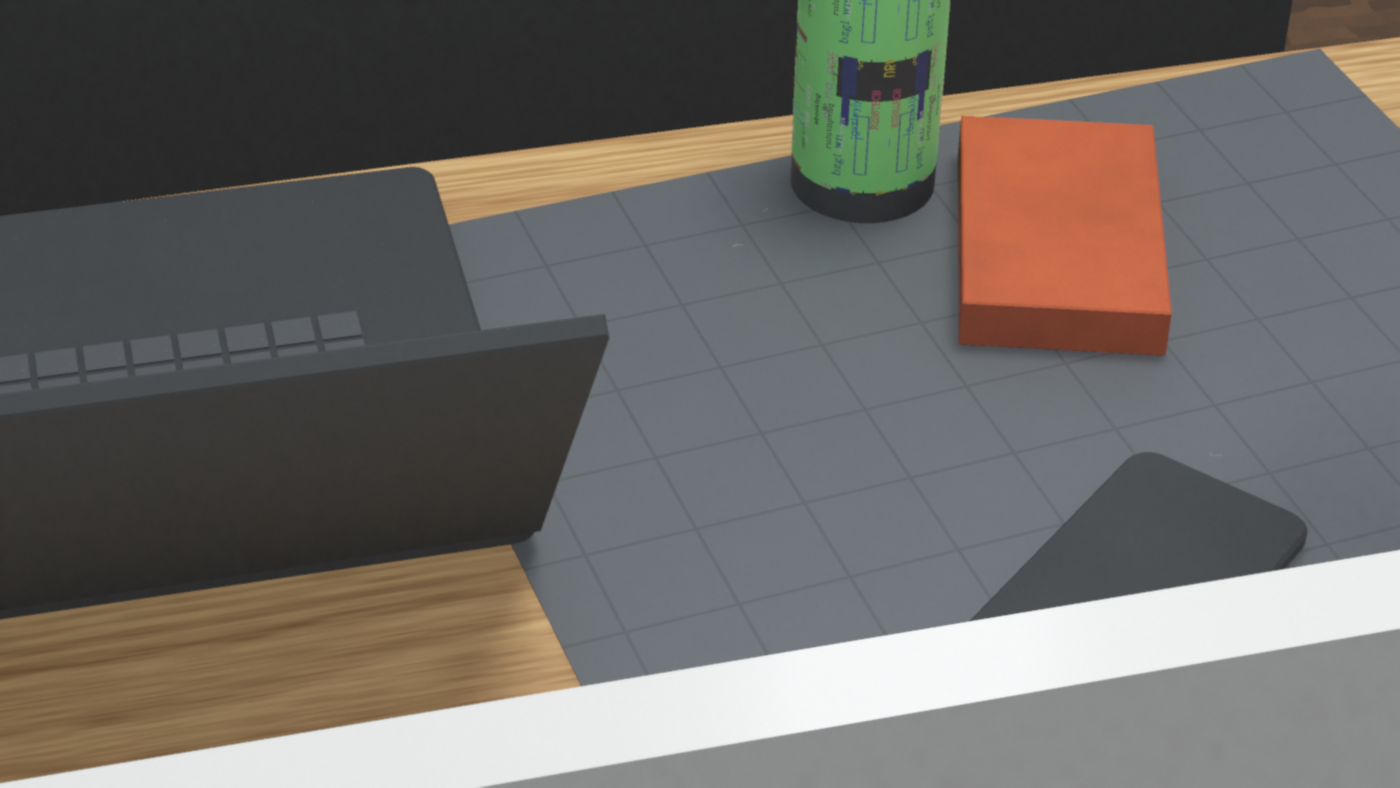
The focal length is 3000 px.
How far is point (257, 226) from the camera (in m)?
1.277
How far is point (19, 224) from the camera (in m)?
1.275
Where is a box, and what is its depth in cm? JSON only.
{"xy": [1061, 237], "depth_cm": 126.4}
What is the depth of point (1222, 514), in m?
1.149
